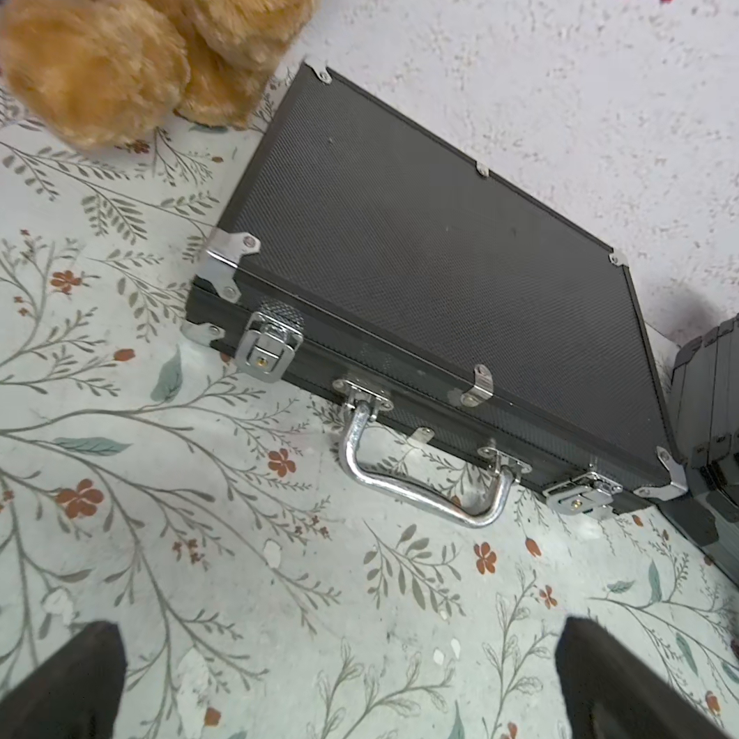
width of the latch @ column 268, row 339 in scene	2.6 centimetres
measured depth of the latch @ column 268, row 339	22.2 centimetres
